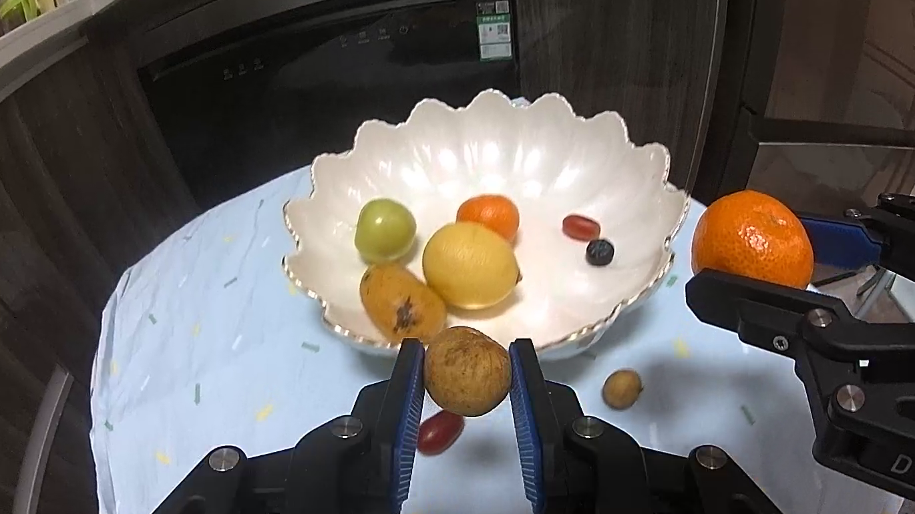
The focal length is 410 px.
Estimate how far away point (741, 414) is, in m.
0.19
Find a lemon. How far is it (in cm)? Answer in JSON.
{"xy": [468, 265], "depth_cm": 24.3}
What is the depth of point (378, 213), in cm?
29.0
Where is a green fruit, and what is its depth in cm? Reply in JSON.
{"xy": [385, 230], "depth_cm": 28.9}
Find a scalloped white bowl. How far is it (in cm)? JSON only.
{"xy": [537, 147], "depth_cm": 36.9}
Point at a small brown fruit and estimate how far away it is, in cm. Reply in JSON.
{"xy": [468, 370], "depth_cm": 10.6}
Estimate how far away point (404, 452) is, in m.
0.08
